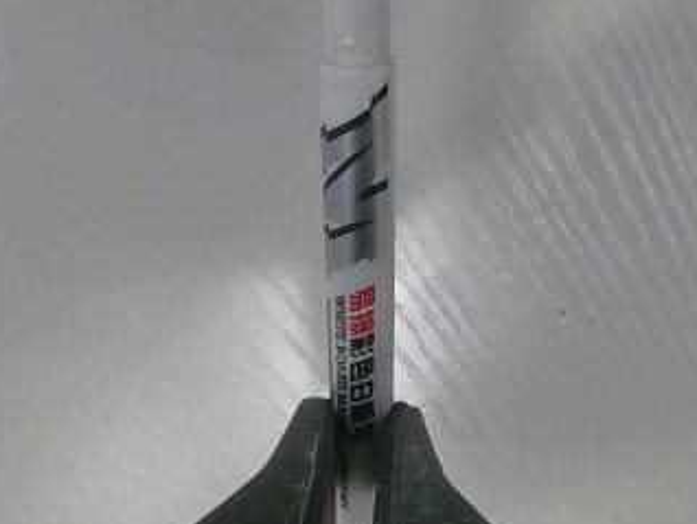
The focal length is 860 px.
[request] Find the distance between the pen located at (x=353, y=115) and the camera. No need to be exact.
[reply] 11 cm
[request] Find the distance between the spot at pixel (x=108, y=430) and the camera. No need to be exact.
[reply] 19 cm
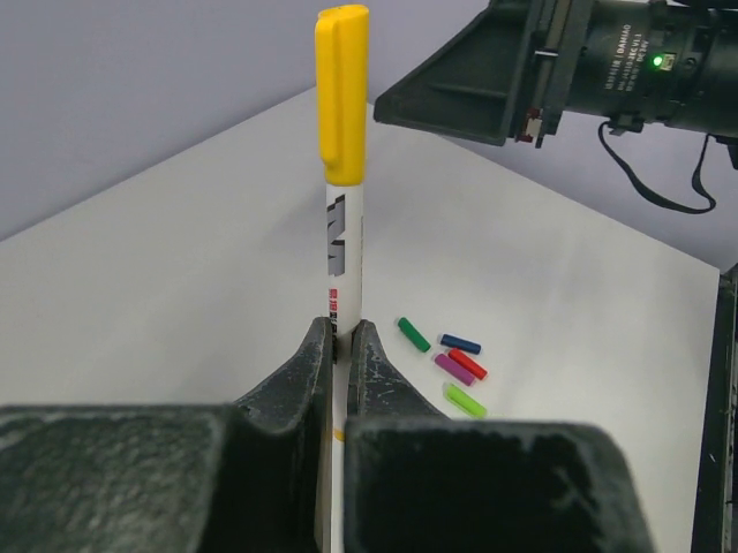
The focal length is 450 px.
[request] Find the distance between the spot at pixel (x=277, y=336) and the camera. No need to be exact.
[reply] 44 cm
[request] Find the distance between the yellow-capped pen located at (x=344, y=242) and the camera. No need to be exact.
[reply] 13 cm
